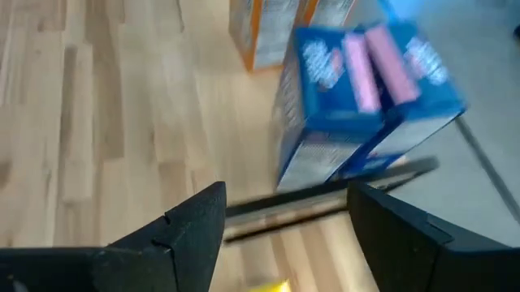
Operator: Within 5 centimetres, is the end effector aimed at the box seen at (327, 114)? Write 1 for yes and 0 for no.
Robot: 1
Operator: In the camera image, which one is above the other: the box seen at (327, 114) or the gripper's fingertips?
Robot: the box seen at (327, 114)
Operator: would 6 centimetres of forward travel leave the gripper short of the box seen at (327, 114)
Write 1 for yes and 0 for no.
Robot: 0
